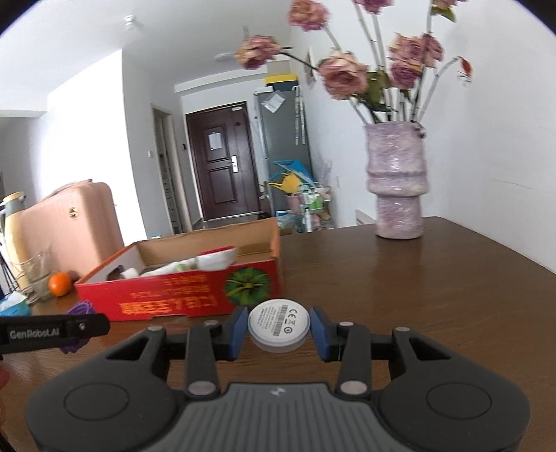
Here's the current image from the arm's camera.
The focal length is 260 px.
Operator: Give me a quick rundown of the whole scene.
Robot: A dark wooden table indoors holds a tall vase of pinkish flowers and an open box with red, patterned sides. Black gripper parts show along the bottom edge, with a round white piece between them. Behind the table are white walls and a dark brown door.
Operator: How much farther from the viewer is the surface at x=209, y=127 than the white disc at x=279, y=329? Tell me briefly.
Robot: About 4.11 meters further away.
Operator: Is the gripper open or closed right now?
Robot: It looks open, with its two black fingers spread apart.
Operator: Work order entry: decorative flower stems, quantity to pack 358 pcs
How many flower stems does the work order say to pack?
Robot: 358 pcs
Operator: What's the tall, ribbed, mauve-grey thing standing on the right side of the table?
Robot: A vase with flowers
